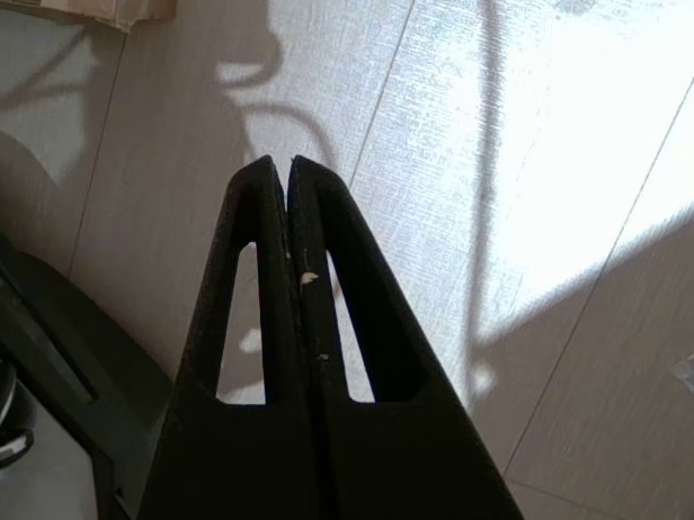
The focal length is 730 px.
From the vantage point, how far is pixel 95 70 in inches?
21.50

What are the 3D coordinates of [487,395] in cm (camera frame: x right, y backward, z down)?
(11.0, -62.9, 10.9)

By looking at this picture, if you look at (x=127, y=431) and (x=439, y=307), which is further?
(x=439, y=307)

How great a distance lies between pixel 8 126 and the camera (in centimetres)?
56.3

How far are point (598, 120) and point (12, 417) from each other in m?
0.44

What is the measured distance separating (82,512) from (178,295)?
0.24 metres

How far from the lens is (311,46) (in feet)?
1.76

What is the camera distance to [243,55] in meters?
0.54

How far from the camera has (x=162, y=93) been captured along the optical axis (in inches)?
21.70

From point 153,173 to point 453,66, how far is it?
0.25 metres

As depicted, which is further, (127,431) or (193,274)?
(193,274)

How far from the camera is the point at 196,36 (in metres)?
0.54

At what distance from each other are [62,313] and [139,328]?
202 millimetres

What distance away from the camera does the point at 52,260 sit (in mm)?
602

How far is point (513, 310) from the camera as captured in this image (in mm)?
604

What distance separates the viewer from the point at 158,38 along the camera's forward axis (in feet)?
1.76

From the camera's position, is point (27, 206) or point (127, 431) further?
point (27, 206)

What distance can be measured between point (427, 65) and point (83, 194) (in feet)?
0.96

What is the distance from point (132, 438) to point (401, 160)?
284 millimetres

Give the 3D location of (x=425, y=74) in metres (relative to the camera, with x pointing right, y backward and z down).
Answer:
(0.056, -0.543, -0.137)

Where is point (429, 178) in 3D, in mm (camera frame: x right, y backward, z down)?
(61, -571, -63)
